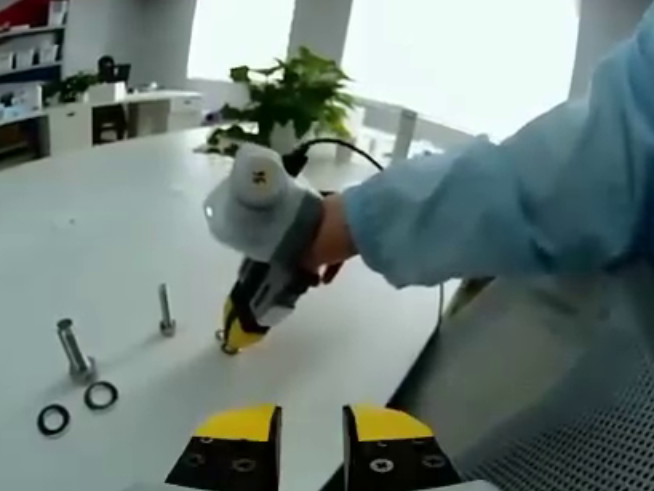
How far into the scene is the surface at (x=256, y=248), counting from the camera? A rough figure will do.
Roughly 242 millimetres.
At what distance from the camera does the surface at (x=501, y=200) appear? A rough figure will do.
Roughly 204 millimetres.
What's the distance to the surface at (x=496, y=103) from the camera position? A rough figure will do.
Roughly 2043 millimetres.
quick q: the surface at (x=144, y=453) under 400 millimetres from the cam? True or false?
True.
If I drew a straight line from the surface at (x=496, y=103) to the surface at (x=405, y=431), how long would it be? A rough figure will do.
Roughly 2517 millimetres.
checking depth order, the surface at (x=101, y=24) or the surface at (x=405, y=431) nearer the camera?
The surface at (x=405, y=431).
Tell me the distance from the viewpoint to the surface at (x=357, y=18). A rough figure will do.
Roughly 2405 millimetres.
